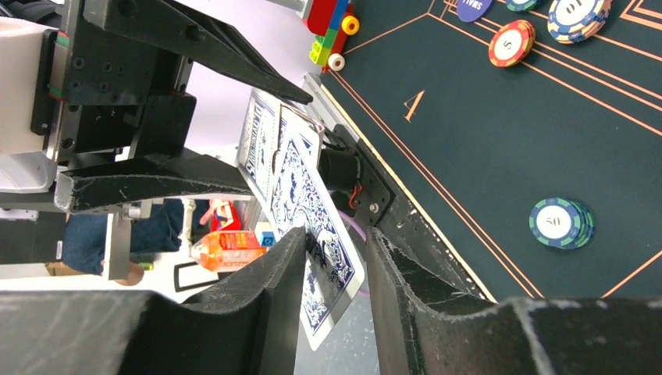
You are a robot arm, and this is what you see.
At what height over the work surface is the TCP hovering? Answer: 23.4 centimetres.
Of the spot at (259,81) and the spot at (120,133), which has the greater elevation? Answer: The spot at (120,133).
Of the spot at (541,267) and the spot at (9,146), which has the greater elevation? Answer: The spot at (9,146).
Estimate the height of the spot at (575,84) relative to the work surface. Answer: 0.0 centimetres.
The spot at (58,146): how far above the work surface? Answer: 34.3 centimetres.
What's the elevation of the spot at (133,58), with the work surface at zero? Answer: 31.4 centimetres.
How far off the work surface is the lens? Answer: 31.2 centimetres.
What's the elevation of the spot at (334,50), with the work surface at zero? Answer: 1.9 centimetres.
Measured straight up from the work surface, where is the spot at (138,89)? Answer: 31.1 centimetres.
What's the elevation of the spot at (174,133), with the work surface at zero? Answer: 28.9 centimetres.
